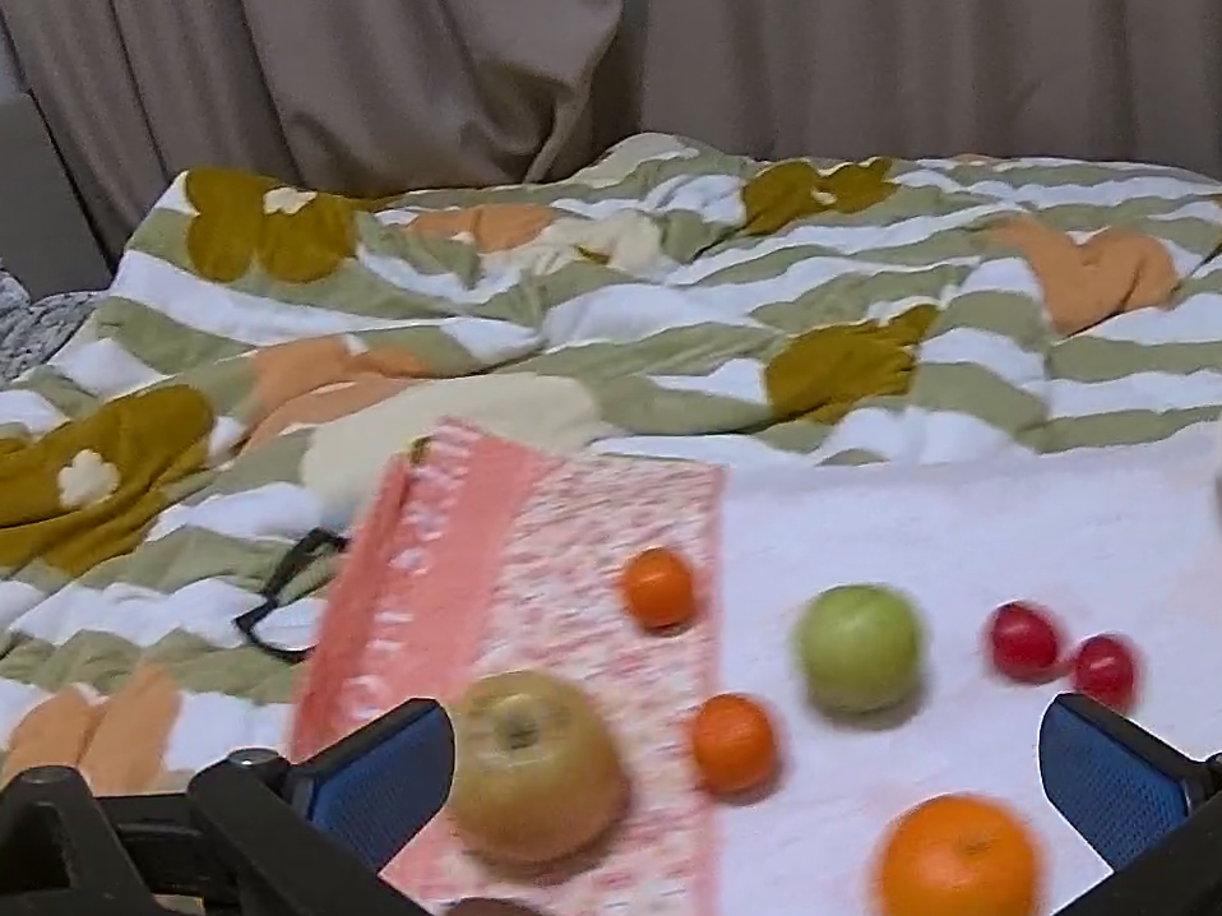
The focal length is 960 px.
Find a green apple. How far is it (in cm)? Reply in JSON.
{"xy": [857, 650], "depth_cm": 35.9}
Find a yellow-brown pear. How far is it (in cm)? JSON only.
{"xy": [535, 783], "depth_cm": 30.9}
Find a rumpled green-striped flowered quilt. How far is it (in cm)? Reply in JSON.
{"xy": [618, 292], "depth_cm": 102.2}
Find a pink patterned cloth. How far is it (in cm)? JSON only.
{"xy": [554, 547], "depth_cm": 47.5}
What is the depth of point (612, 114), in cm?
142.4
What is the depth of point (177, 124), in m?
1.31
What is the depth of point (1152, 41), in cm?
137.8
